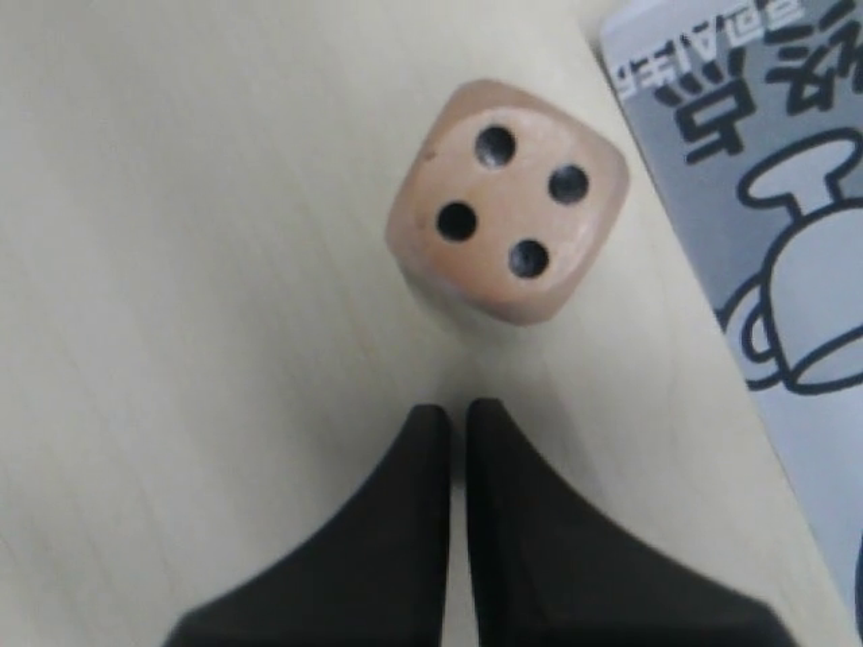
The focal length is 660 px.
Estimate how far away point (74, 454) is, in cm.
13.4
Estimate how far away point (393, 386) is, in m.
0.126
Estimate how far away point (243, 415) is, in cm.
12.9
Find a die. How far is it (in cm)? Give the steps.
Location: (507, 202)
Edges: (460, 298), (556, 107)
Span in pixels = √((556 - 460)² + (298 - 107)²) = 214 px
Real span ≈ 2.9 cm
Distance = focal length × real span / span in pixels = 660 × 2.9 / 214 = 8.9 cm
